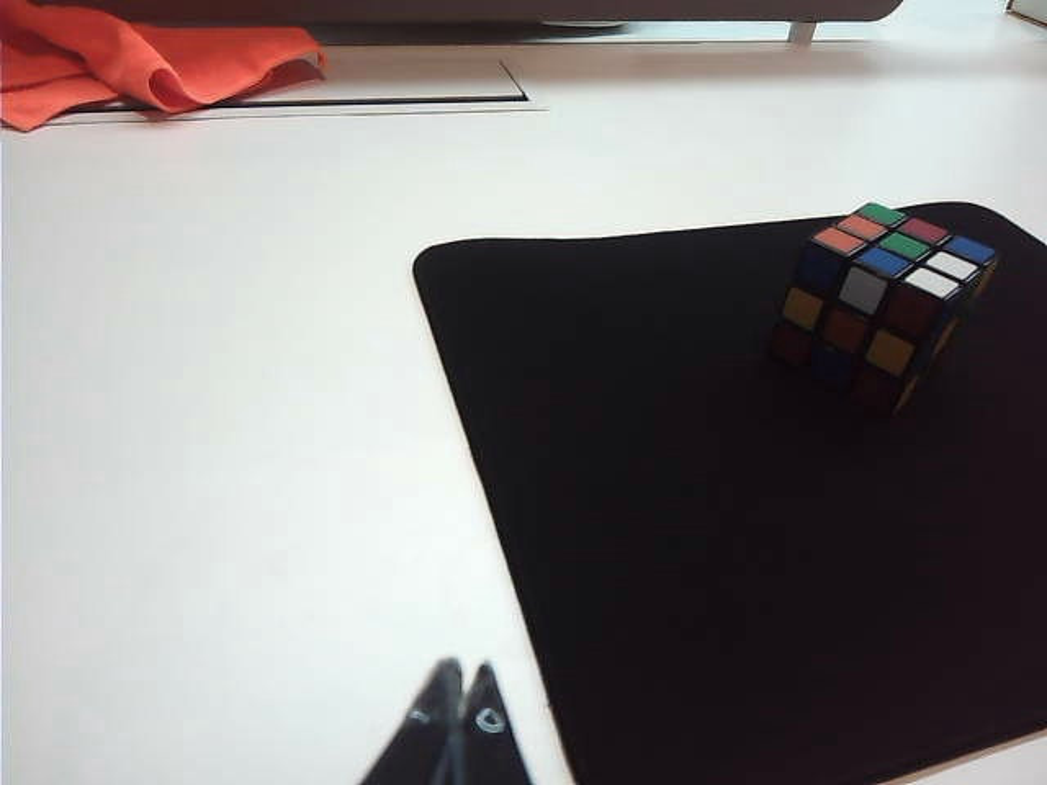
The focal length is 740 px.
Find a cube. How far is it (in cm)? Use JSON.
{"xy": [889, 282], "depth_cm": 27.9}
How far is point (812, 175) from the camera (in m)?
0.50
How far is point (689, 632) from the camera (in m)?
0.23
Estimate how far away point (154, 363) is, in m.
0.30
